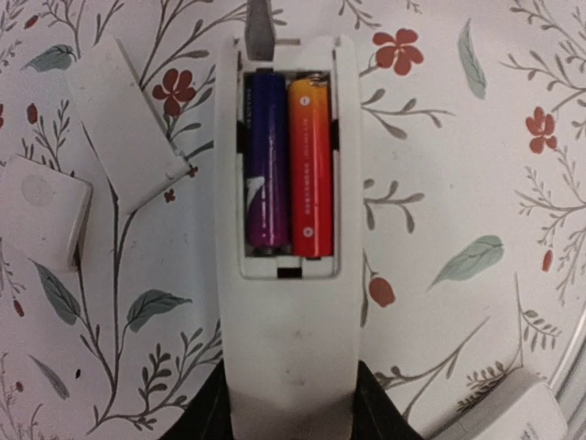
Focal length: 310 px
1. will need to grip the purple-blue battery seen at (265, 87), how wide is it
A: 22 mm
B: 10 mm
B
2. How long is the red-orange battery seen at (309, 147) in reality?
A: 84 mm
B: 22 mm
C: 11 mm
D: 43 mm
D
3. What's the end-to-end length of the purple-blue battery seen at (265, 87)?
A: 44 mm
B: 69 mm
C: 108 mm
A
